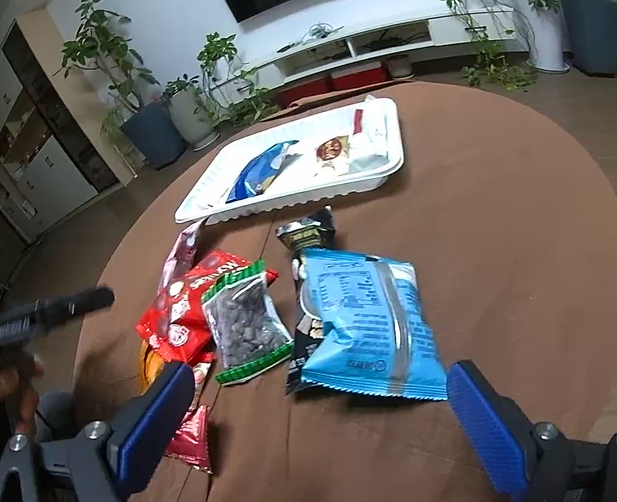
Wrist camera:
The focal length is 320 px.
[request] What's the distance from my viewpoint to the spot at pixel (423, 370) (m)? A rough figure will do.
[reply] I'd say 0.16 meters.
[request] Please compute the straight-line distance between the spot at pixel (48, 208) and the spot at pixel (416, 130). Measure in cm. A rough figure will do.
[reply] approx 472 centimeters
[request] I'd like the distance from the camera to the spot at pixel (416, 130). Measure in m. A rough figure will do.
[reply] 0.38 meters from the camera.
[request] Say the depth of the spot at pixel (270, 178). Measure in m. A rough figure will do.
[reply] The spot at pixel (270, 178) sits about 0.41 meters away.
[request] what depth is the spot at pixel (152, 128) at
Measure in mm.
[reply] It's roughly 2319 millimeters from the lens.
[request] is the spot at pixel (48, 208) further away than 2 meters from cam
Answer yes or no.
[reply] yes
